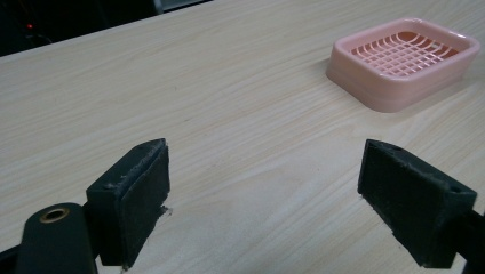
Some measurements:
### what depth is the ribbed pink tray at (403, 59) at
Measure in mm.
The camera is separated from the ribbed pink tray at (403, 59) by 248 millimeters.

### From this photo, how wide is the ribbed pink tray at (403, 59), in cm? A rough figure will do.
The ribbed pink tray at (403, 59) measures 13 centimeters across.

